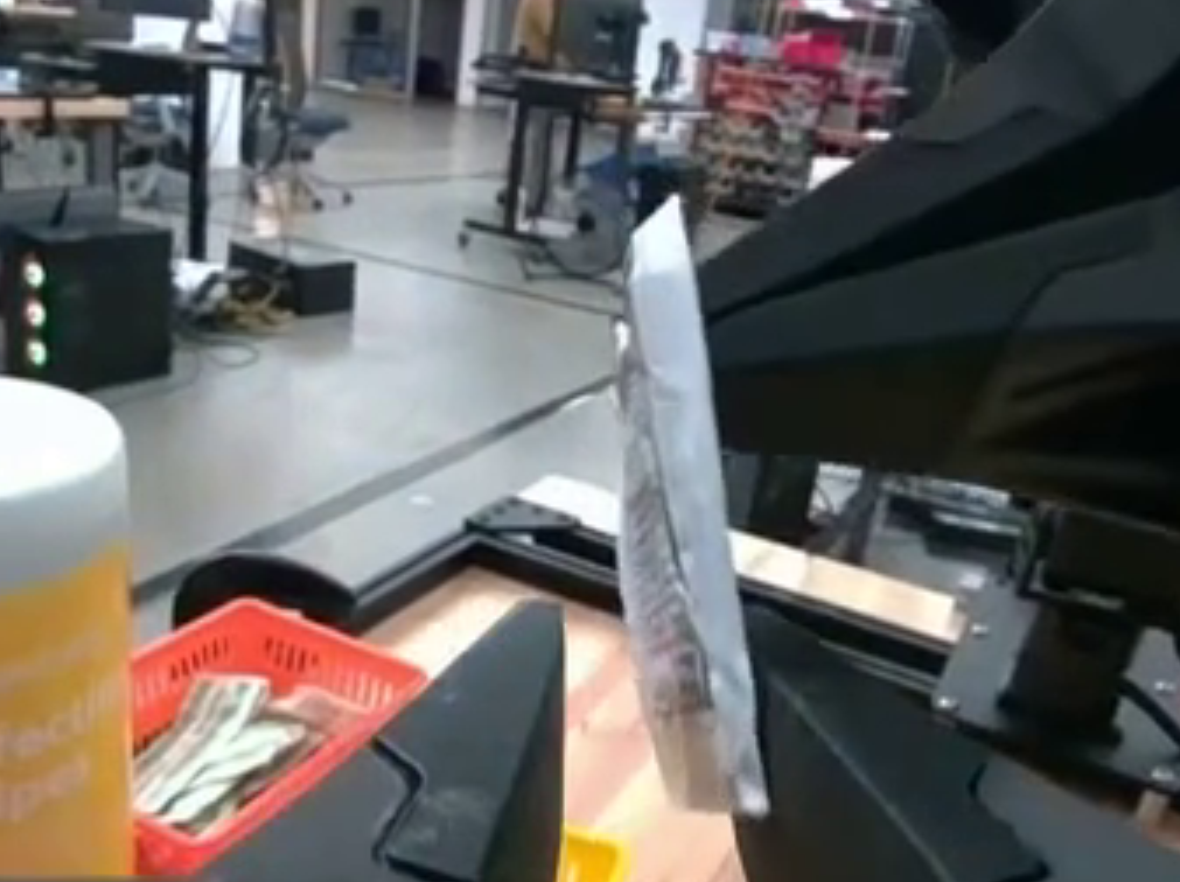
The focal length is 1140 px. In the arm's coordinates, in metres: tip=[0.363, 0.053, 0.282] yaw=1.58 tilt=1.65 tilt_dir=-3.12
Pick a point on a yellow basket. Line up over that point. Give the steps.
Yellow basket: at (590, 876)
Spot straight below the gripper: (651, 676)
Offset right in the image ≈ 0.038 m, after correcting for the viewing angle (in raw pixels, the point is left of the landing spot)
Offset up in the image ≈ 0.269 m, after correcting for the viewing angle (in raw pixels, the point is below the landing spot)
Image right, in the arm's axes = (cos(yaw), sin(yaw)) = (cos(1.58), sin(1.58)) = (-0.009, 1.000)
Image up, in the arm's axes = (-sin(yaw), cos(yaw)) = (-1.000, -0.009)
Move = offset right × image right + offset up × image up = 0.038 × (-0.009, 1.000) + 0.269 × (-1.000, -0.009) = (-0.269, 0.036) m
Goal = tip + move = (0.363, 0.053) + (-0.269, 0.036) = (0.094, 0.089) m
Distance to move = √((-0.269)² + 0.036²) = 0.271 m
Already lined up (within 0.02 m)? 0.271 ≥ 0.02, so no
